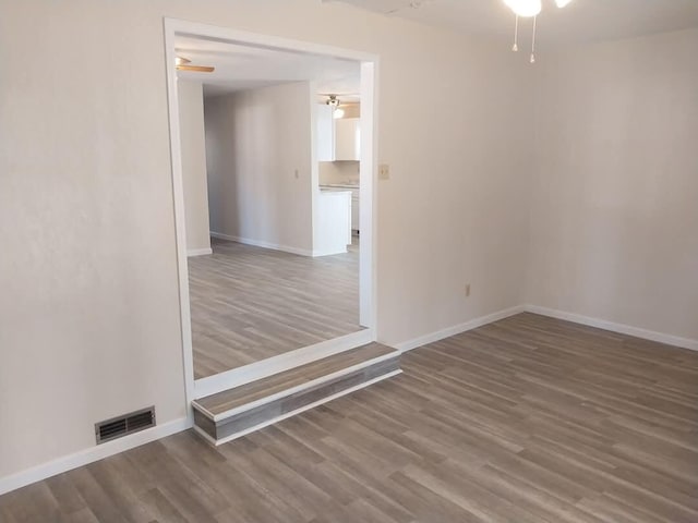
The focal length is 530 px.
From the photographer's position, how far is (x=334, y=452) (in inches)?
110

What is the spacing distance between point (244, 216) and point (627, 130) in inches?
228

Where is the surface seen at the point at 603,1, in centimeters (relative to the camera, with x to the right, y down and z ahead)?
(161, -165, 334)

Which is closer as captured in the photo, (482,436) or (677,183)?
(482,436)

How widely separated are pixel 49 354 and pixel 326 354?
1.75 meters

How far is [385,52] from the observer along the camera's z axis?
12.2ft

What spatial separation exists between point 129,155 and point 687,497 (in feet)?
10.3

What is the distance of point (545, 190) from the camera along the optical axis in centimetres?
508

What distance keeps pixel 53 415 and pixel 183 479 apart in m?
0.71

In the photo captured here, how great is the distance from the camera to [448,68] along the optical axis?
13.7ft

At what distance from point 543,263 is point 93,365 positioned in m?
4.13

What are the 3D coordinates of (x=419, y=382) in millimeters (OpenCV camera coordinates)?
(490, 847, 3662)

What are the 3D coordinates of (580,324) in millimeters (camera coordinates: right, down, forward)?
(2191, 593, 4973)

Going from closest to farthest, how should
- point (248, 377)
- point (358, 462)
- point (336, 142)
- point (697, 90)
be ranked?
point (358, 462), point (248, 377), point (697, 90), point (336, 142)

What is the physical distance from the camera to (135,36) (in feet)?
8.48

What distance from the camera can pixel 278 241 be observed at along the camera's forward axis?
797 cm

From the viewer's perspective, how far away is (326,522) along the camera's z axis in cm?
226

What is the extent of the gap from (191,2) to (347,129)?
22.8ft

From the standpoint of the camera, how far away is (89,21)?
2.45 metres

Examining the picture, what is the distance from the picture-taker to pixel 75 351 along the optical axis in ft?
8.54

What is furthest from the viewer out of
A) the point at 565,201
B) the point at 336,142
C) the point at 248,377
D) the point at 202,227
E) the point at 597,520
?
the point at 336,142

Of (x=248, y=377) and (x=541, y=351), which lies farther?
(x=541, y=351)

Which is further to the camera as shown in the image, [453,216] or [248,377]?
[453,216]
